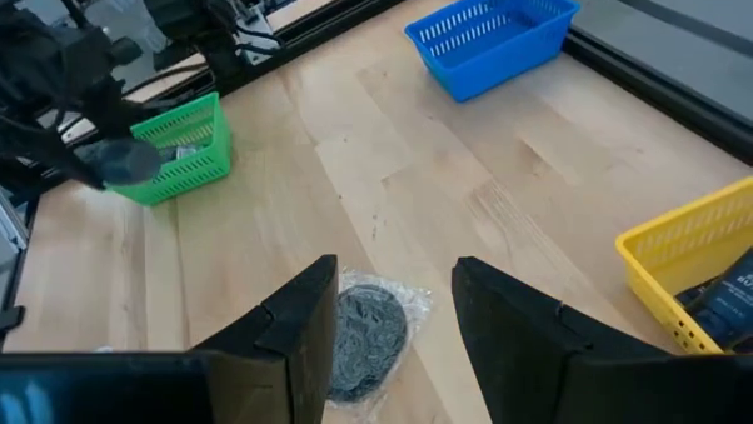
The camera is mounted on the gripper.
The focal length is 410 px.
Input: How much does the wrist need to advance for the fingertips to be even with the yellow tray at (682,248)? Round it. Write numbers in words.
Output: Sixteen centimetres.
Input: Figure out whether the yellow tray lies left or right of the hand.
Output: Right.
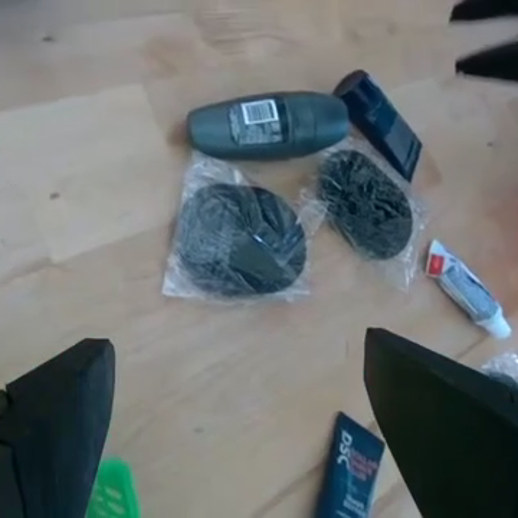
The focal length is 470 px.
Input: How much does the wrist need to advance for the fingertips to be even with the green tray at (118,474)? Round it. Write numbers in words.
Output: Six centimetres.
Input: Figure out whether the green tray lies left or right of the hand.
Output: Left.
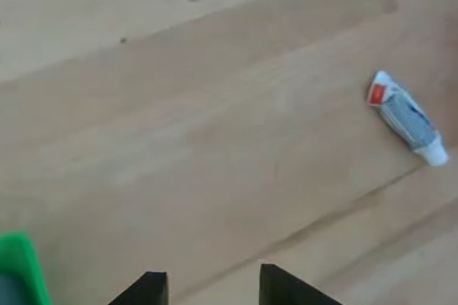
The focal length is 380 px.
Input: How much does the wrist need to advance for the fingertips to be even with the small white tube? Round it. Write numbers in words.
Output: Twenty-five centimetres.
Input: Figure out whether the small white tube lies left or right of the hand.
Output: Right.
